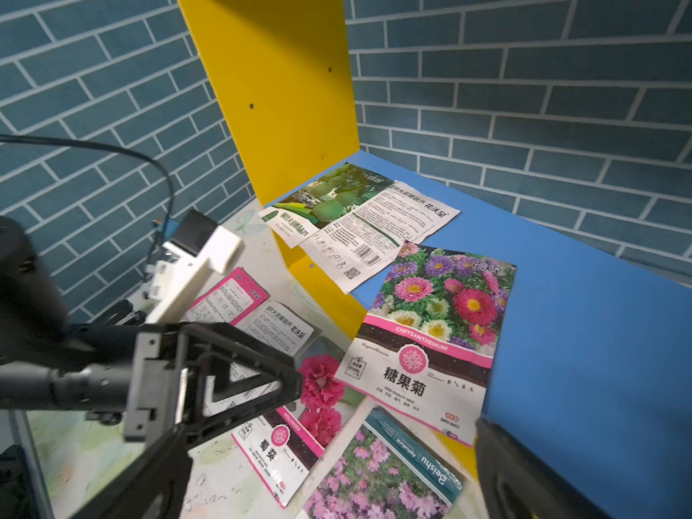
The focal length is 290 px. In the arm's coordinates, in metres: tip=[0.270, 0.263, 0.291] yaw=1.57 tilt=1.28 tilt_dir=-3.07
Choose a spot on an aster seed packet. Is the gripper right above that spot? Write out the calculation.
Aster seed packet: at (422, 350)
Where the gripper would land: (370, 515)
Offset right in the image ~ 0.056 m
Offset up in the image ~ 0.105 m
Image right, in the arm's axes = (cos(yaw), sin(yaw)) = (cos(1.57), sin(1.57)) = (0.001, 1.000)
Image up, in the arm's axes = (-sin(yaw), cos(yaw)) = (-1.000, 0.001)
Move = offset right * image right + offset up * image up = 0.056 * (0.001, 1.000) + 0.105 * (-1.000, 0.001) = (-0.105, 0.056) m
Target = tip + move = (0.270, 0.263) + (-0.105, 0.056) = (0.165, 0.319) m
Length of the move = sqrt((-0.105)**2 + 0.056**2) = 0.119 m
Lined up (within 0.02 m)? 0.119 >= 0.02, so no
